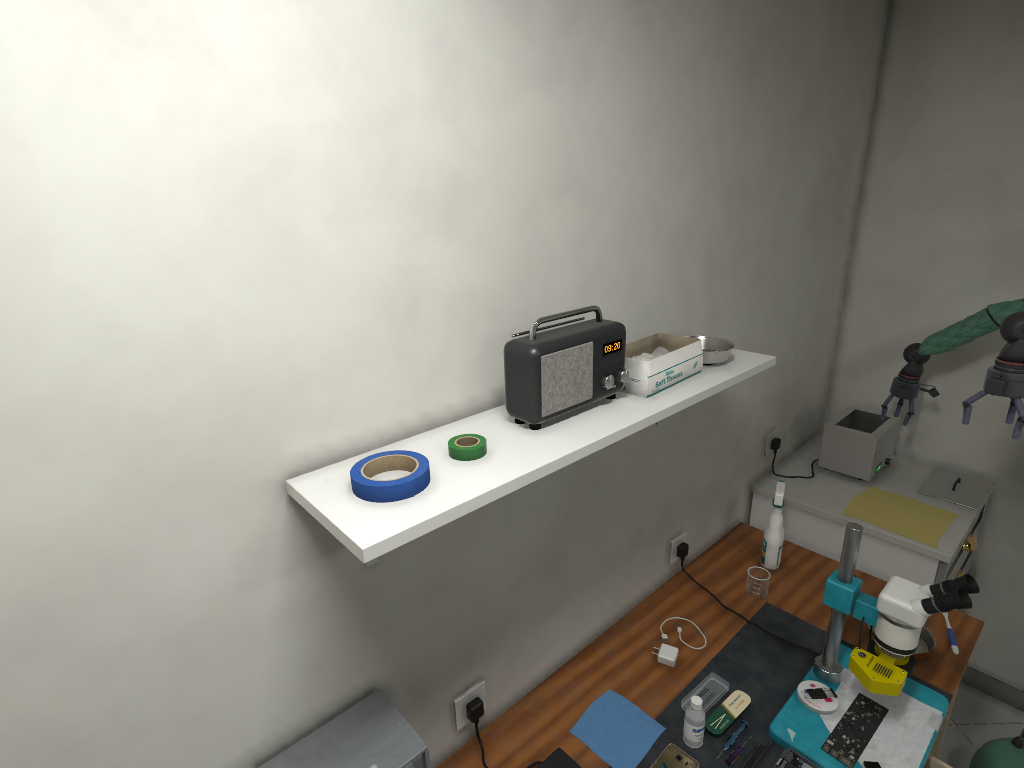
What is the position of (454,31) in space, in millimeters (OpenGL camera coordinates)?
(-88, 541, -862)

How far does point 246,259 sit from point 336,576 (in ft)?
1.730

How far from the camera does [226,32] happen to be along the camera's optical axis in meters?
0.665

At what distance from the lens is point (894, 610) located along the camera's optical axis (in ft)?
3.859

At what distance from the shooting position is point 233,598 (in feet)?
2.707

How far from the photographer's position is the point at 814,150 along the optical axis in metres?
1.794

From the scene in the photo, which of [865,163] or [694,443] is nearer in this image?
[694,443]

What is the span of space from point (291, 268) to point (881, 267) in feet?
7.233

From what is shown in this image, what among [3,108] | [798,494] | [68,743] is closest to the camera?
[3,108]

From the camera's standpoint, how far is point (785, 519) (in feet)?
6.482

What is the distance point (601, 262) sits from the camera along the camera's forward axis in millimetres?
1215

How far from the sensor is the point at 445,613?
3.708ft

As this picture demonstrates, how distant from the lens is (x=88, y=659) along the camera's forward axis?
71.4 centimetres

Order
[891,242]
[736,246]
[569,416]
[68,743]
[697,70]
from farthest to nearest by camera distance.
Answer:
[891,242]
[736,246]
[697,70]
[569,416]
[68,743]

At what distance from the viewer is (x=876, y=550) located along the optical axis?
1.772 meters

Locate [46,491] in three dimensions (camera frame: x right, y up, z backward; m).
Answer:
(-0.536, -0.124, -0.646)

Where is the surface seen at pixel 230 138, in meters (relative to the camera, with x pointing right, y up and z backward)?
(-0.347, 0.303, -0.692)

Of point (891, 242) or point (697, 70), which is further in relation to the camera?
point (891, 242)

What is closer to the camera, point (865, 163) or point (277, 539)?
point (277, 539)

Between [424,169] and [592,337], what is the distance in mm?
400

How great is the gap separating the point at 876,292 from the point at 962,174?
46.1 cm

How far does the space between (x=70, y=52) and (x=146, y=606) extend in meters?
0.660

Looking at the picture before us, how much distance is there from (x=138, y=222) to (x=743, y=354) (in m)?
1.244
